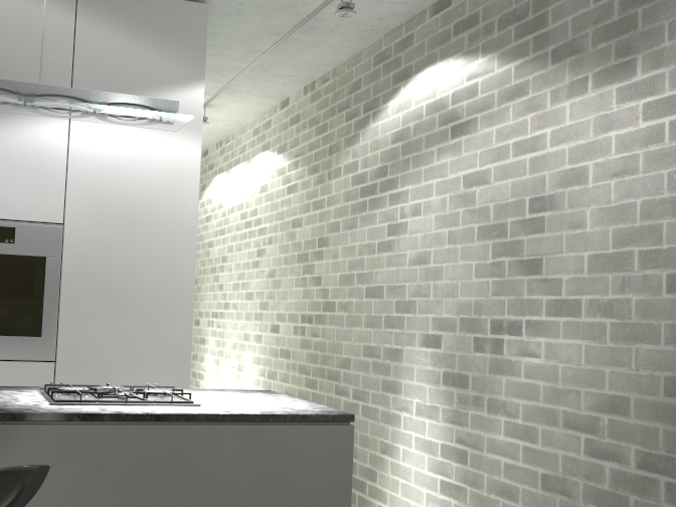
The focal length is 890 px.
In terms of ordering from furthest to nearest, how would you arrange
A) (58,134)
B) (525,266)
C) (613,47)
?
(58,134) → (525,266) → (613,47)

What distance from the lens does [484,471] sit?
4.06 meters

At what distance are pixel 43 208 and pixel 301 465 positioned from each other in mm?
2254

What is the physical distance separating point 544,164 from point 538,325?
673mm

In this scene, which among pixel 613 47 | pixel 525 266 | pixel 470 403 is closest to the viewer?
pixel 613 47

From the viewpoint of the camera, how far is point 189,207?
4.73 metres

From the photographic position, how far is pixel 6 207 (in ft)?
14.3

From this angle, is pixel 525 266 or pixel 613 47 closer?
pixel 613 47

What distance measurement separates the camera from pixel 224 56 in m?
5.88

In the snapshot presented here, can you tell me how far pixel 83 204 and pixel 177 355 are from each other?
0.93 meters

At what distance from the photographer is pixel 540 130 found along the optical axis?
3.84m

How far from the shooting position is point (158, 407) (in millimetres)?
2875

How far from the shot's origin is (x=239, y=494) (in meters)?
2.81

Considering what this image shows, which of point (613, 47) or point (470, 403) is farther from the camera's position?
point (470, 403)

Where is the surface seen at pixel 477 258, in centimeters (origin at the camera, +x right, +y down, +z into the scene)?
(65, 2, 424)

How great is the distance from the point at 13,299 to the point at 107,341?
1.69ft

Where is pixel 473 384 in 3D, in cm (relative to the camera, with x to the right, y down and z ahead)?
(63, 61, 419)

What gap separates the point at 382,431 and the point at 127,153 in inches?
81.7

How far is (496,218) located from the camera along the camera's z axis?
13.5 feet

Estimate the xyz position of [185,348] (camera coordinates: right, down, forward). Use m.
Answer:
(-0.81, 0.50, 4.69)

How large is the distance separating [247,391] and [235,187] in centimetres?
458

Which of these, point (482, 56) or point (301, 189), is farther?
point (301, 189)

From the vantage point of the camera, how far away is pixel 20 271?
14.3 ft
